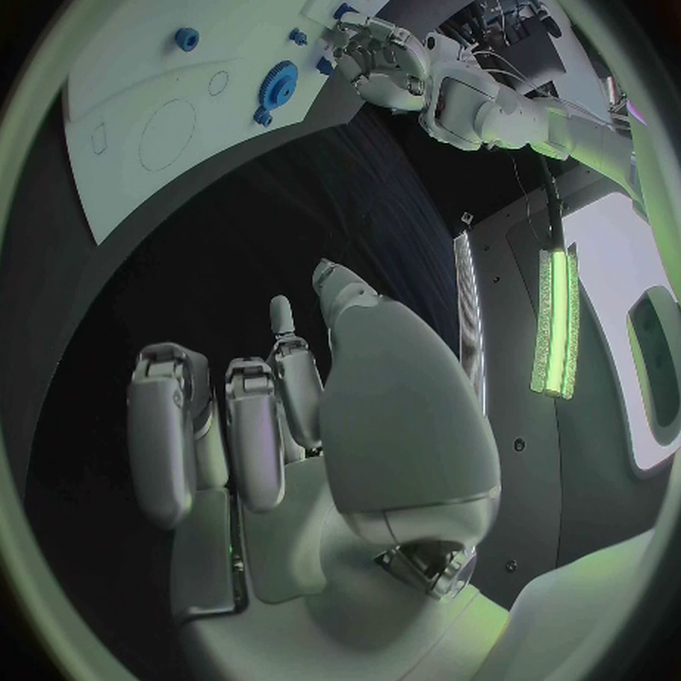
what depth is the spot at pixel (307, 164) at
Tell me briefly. 84 cm from the camera.
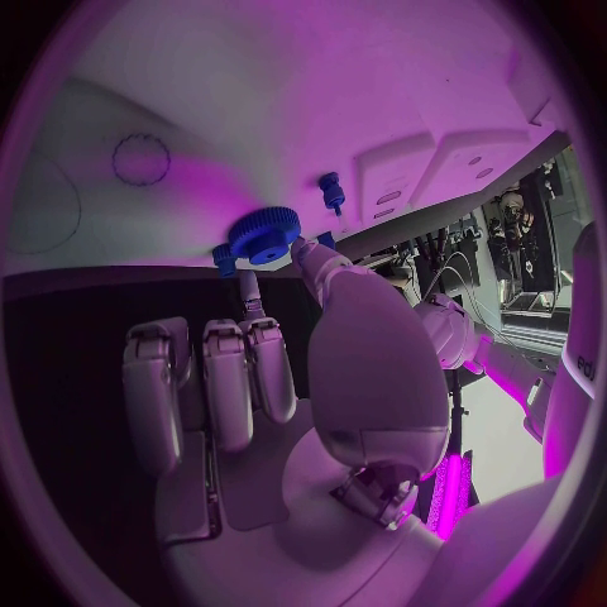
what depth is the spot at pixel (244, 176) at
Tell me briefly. 8 cm from the camera.
